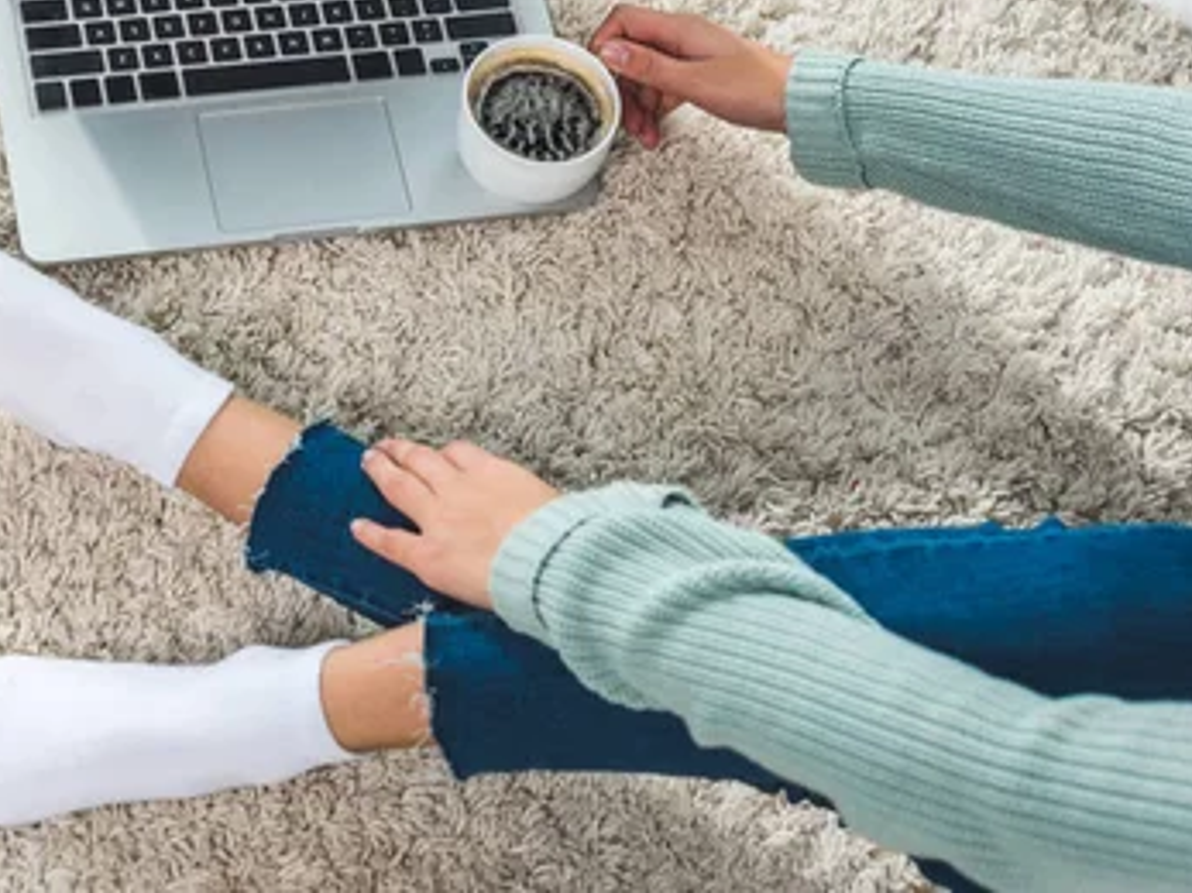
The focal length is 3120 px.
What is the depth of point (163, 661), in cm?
162.7
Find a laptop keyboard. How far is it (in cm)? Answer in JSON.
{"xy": [259, 12], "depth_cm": 166.1}
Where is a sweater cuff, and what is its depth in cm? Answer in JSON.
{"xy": [551, 537], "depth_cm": 144.8}
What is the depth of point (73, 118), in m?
1.65
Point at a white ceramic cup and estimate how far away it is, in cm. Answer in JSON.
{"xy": [510, 163], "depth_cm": 163.3}
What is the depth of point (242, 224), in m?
1.66
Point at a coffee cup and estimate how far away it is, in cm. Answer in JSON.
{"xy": [537, 118], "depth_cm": 164.8}
